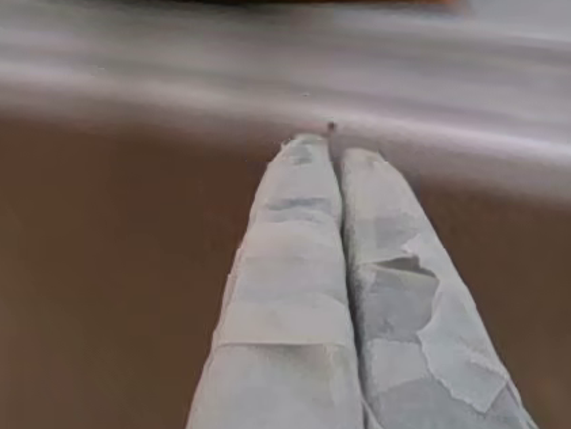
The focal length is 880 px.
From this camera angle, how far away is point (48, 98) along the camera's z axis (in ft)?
2.92

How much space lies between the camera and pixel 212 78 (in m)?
0.81

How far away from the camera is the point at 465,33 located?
0.76m

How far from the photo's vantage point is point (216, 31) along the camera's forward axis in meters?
0.82

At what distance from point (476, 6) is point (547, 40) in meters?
0.07

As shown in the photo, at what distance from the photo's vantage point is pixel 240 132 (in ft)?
2.76

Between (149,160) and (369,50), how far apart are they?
25.6cm

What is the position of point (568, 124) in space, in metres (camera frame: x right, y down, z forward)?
(0.230, -0.074, 0.723)

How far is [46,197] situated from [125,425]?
25.6 cm

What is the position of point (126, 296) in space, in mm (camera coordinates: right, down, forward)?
(-156, 80, 848)

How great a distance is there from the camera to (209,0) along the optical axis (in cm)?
75.7

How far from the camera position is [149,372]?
32.17 inches

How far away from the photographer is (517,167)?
754 millimetres

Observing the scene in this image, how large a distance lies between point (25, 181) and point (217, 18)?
0.907 feet

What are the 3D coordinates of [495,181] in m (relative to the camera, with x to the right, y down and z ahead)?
(0.185, -0.029, 0.783)

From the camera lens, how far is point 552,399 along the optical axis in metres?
0.73
